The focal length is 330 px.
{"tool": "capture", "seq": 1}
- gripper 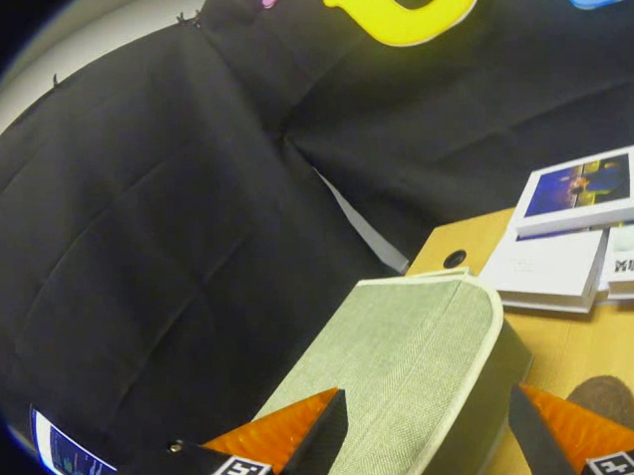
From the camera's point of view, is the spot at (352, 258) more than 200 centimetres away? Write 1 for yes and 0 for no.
0
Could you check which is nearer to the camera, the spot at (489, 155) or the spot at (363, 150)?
The spot at (489, 155)
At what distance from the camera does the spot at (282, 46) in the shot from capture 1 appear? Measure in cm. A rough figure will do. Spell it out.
Seventy-eight centimetres
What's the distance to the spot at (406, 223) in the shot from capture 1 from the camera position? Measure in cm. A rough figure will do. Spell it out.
Ninety-five centimetres
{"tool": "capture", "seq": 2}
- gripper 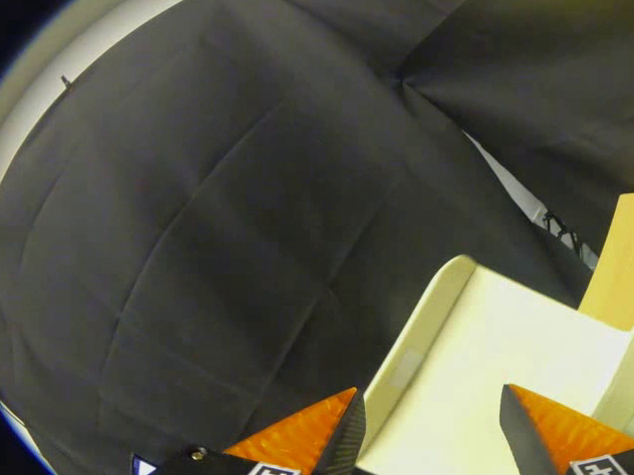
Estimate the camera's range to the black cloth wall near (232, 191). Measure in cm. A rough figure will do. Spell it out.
Sixty-eight centimetres
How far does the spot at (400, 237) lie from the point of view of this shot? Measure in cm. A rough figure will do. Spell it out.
Seventy-one centimetres
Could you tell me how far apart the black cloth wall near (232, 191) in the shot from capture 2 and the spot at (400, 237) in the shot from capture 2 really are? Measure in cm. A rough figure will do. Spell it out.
Thirty-nine centimetres
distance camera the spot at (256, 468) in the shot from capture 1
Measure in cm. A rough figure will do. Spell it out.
Seven centimetres
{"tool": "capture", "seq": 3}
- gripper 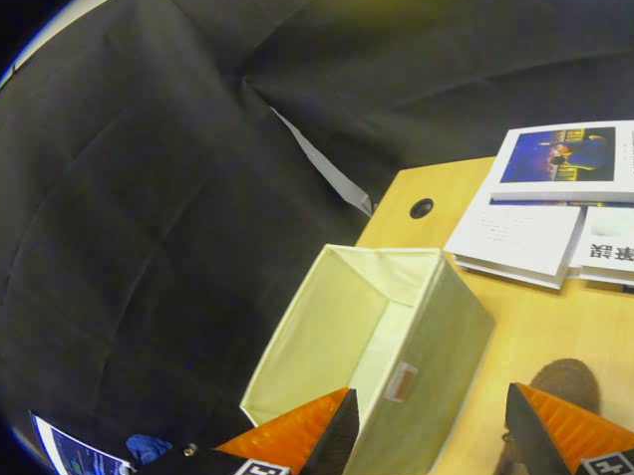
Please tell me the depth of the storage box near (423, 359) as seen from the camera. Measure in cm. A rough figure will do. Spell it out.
Twenty-six centimetres
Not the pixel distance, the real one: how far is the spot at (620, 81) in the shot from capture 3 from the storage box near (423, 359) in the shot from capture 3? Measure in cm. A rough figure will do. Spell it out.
Fifty-nine centimetres
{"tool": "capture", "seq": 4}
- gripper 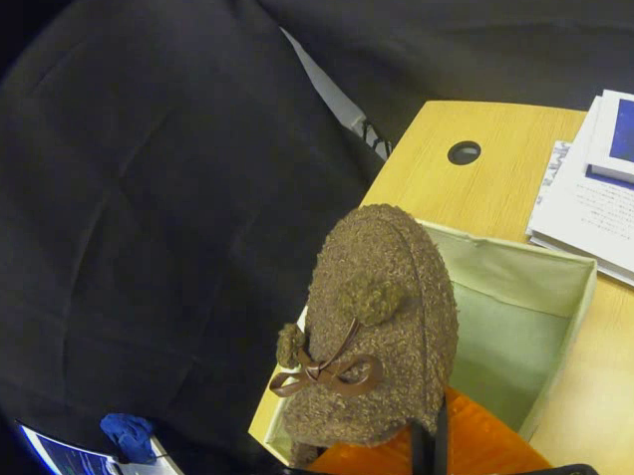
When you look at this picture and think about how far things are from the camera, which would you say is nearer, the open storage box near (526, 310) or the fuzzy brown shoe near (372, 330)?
The fuzzy brown shoe
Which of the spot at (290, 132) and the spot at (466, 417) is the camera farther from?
The spot at (290, 132)
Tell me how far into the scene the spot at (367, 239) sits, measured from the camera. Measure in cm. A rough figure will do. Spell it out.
Fourteen centimetres
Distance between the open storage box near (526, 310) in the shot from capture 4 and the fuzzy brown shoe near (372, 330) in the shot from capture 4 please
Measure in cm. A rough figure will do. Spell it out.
Twenty-nine centimetres
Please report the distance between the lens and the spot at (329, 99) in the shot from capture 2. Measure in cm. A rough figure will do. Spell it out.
Seventy centimetres
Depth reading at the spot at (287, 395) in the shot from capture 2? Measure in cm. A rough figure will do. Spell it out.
Sixty-six centimetres
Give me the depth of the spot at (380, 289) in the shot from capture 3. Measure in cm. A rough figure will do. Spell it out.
Fifty centimetres
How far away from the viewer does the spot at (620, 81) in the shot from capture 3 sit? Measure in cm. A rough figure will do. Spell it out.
Thirty-one centimetres
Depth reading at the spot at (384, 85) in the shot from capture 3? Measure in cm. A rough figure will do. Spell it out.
Sixty-six centimetres
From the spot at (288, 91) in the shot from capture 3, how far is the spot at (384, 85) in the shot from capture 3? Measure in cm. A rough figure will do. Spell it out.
Thirty centimetres
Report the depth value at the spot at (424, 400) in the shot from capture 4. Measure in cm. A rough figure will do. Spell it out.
Nine centimetres
